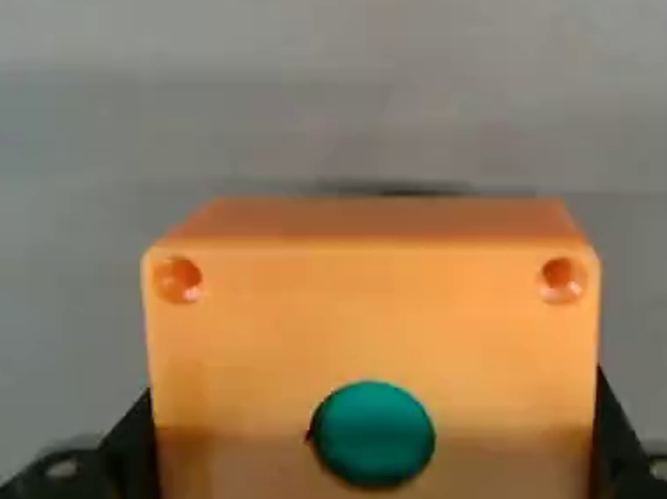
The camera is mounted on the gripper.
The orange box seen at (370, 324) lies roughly 0.046 metres from the fingertips.
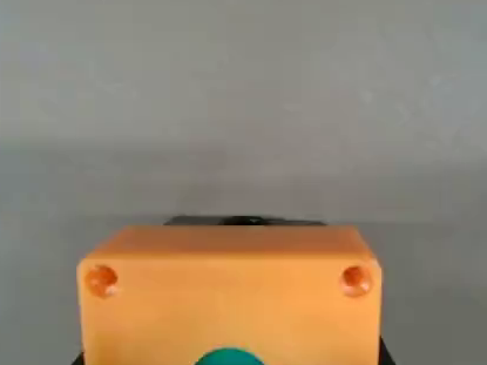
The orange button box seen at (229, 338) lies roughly 0.042 metres from the fingertips.
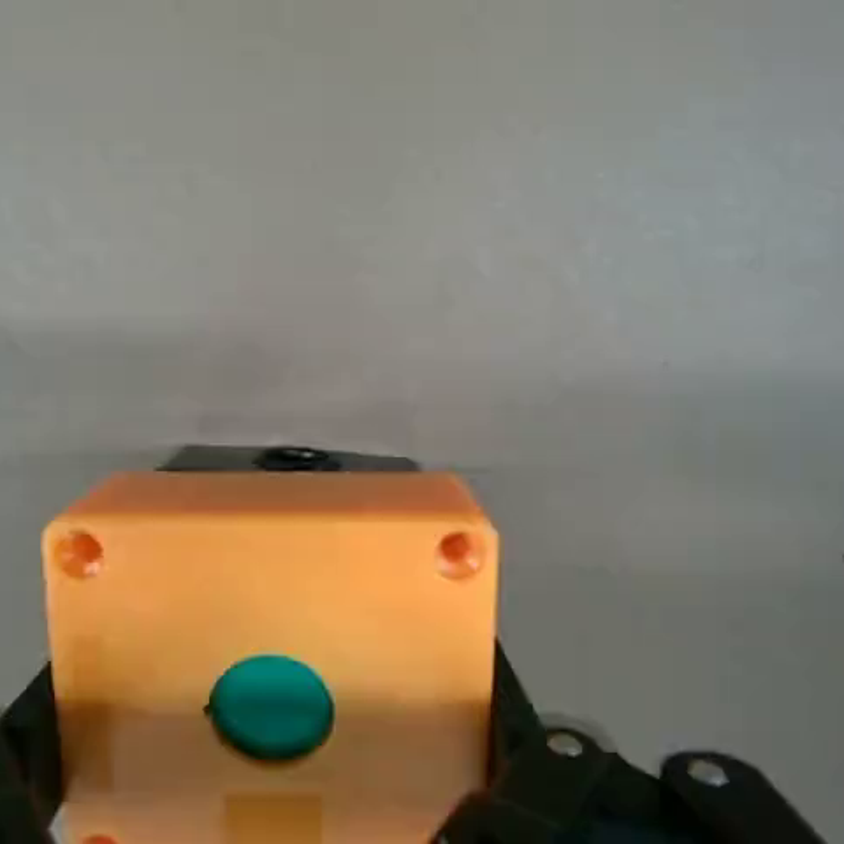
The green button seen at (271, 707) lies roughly 0.038 metres from the fingertips.
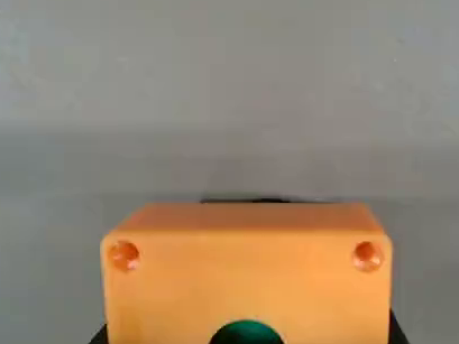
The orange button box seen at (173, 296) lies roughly 0.047 metres from the fingertips.
